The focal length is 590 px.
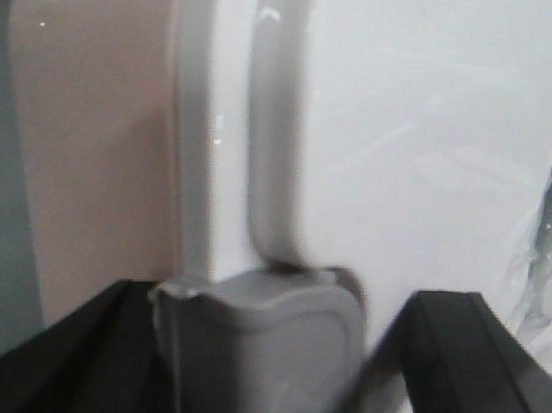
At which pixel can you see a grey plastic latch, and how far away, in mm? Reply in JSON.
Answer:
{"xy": [260, 383], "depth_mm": 90}

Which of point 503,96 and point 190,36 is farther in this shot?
point 503,96

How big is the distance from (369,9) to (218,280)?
0.153 feet

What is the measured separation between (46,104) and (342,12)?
5.7 cm

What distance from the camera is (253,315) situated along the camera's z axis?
0.083m

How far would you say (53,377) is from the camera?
0.078 meters

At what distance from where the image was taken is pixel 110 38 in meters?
0.091

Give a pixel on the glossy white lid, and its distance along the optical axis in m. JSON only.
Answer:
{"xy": [423, 104], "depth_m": 0.105}

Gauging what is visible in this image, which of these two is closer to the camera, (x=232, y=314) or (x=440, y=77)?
(x=232, y=314)

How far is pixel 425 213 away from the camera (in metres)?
0.118

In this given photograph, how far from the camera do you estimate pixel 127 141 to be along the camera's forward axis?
95mm

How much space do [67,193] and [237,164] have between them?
1.68 inches

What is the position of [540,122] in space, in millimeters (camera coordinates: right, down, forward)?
(64, -20, 142)

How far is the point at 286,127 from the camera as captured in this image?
0.085m

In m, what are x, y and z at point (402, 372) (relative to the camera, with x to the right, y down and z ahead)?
(0.025, 0.033, 0.117)

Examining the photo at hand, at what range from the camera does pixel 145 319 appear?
0.311 ft

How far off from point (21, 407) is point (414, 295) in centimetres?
7.3

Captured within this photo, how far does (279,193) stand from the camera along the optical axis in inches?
3.49
